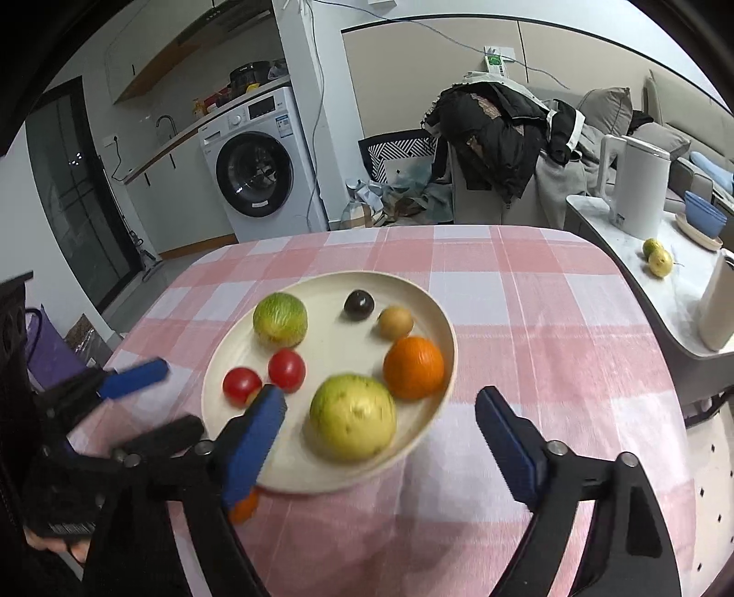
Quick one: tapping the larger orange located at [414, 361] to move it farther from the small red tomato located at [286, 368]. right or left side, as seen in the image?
Left.

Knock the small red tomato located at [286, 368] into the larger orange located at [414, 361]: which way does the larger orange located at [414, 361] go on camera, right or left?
Right.

